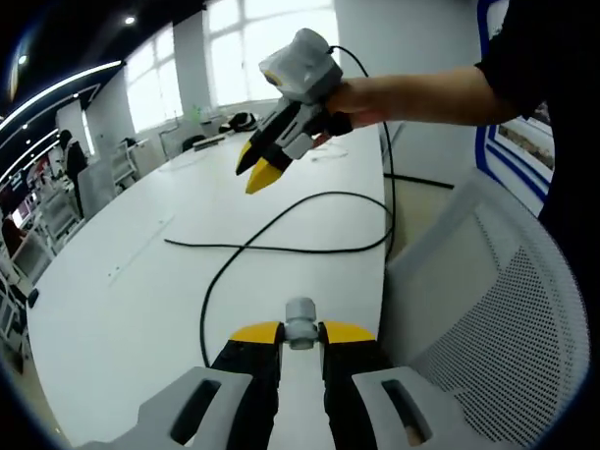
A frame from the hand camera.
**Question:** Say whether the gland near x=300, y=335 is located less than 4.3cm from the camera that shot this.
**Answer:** No.

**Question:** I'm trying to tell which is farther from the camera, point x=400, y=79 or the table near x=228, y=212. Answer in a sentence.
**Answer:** Comparing the table near x=228, y=212 and point x=400, y=79, the more distant object is the table near x=228, y=212.

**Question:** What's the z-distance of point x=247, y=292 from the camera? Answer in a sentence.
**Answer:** By my estimate, point x=247, y=292 is 33.3cm from the camera.

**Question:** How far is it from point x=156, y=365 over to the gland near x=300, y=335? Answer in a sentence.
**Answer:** Taking depth into account, point x=156, y=365 and the gland near x=300, y=335 are 29.5cm apart.

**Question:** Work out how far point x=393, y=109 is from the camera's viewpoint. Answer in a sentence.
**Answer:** The depth at point x=393, y=109 is 20.1cm.

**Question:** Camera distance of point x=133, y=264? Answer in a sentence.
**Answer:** The image puts point x=133, y=264 at a depth of 38.6cm.

